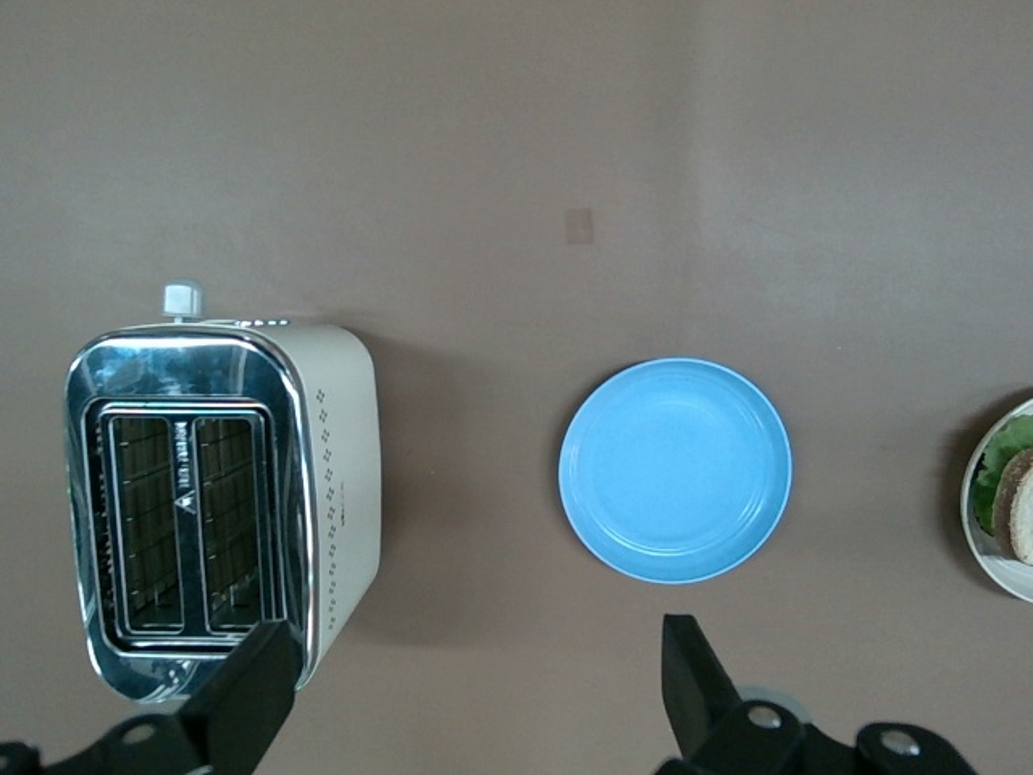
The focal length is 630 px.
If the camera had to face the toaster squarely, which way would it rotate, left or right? left
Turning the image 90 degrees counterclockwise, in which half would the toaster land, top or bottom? bottom
